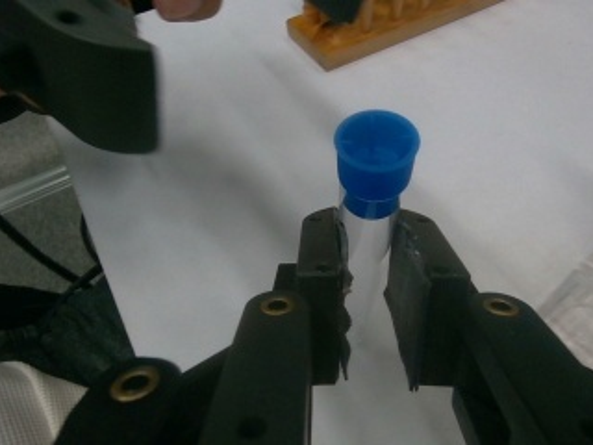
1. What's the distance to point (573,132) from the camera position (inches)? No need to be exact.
approximately 10 in
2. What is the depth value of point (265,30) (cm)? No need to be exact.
approximately 37 cm
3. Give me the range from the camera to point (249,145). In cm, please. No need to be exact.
approximately 28 cm
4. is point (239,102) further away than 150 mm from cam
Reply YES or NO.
YES
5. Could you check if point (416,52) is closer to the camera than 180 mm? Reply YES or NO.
NO
